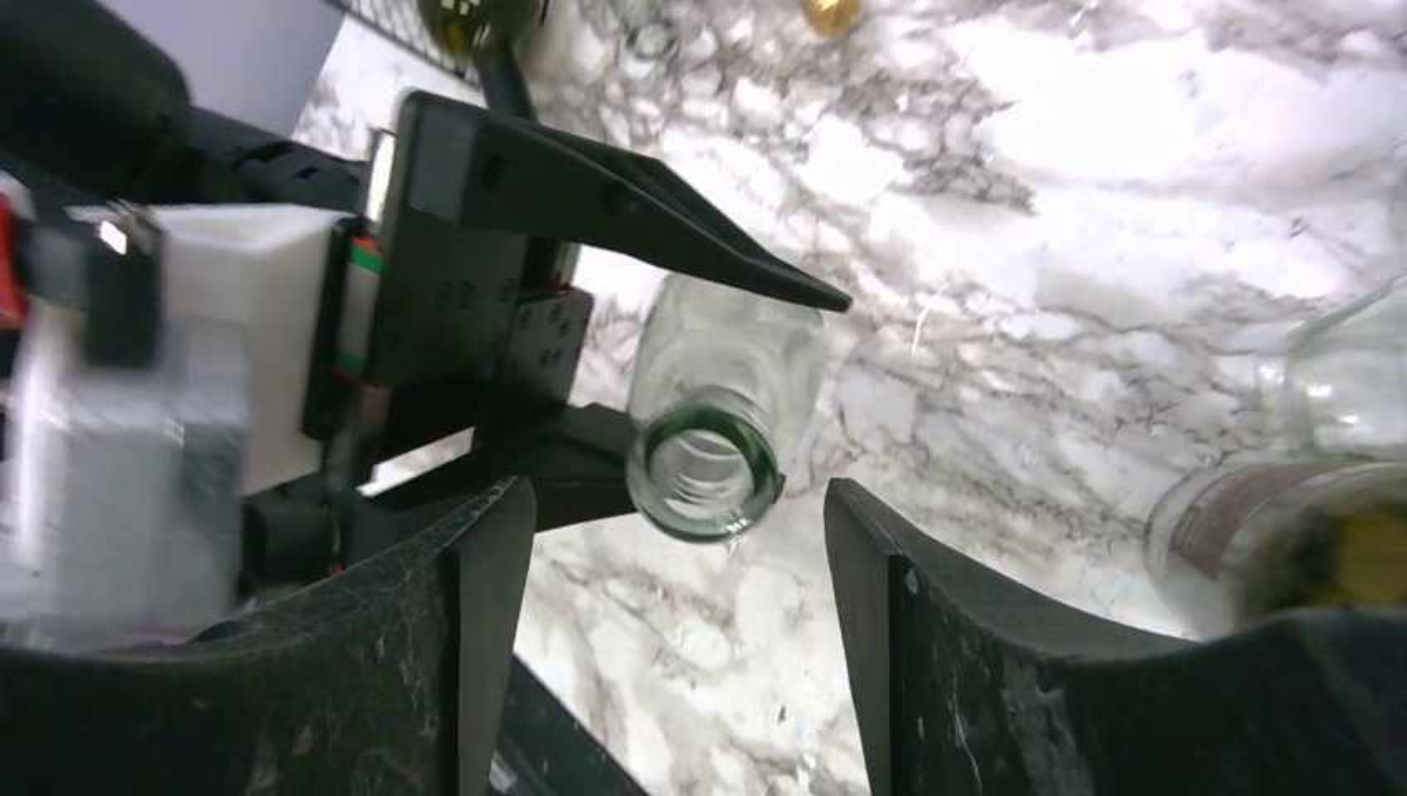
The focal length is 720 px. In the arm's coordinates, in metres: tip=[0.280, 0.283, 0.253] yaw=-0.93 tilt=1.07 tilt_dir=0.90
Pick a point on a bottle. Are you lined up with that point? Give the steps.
Bottle: at (730, 360)
Spot straight below the gripper: (681, 493)
Offset right in the picture ≈ 0.000 m
Offset up in the picture ≈ 0.033 m
Picture right, in the arm's axes = (cos(yaw), sin(yaw)) = (cos(-0.93), sin(-0.93)) = (0.598, -0.802)
Picture up, in the arm's axes = (-sin(yaw), cos(yaw)) = (0.802, 0.598)
Move = offset right × picture right + offset up × picture up = 0.000 × (0.598, -0.802) + 0.033 × (0.802, 0.598) = (0.026, 0.020) m
New position = tip + move = (0.280, 0.283) + (0.026, 0.020) = (0.306, 0.303) m
Length of the move = √(0.026² + 0.020²) = 0.033 m
Lined up (within 0.02 m)? 0.033 ≥ 0.02, so no
